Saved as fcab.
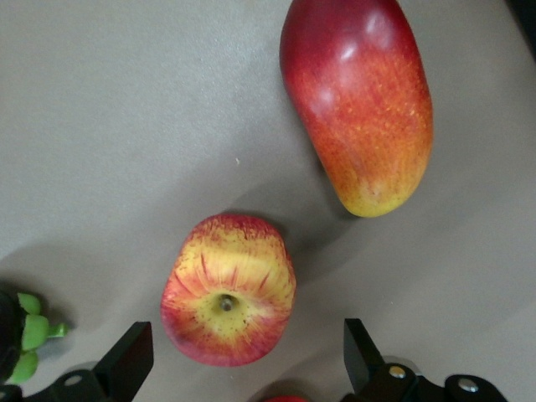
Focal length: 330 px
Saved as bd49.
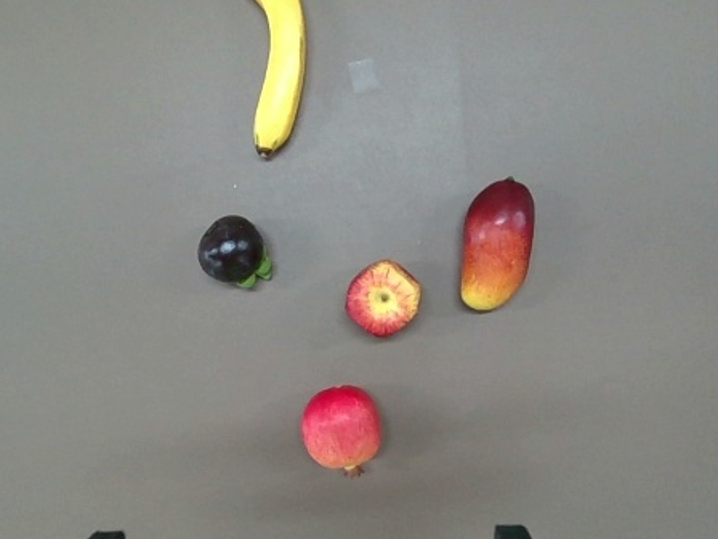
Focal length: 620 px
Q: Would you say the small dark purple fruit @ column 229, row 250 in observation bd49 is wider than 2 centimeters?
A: Yes.
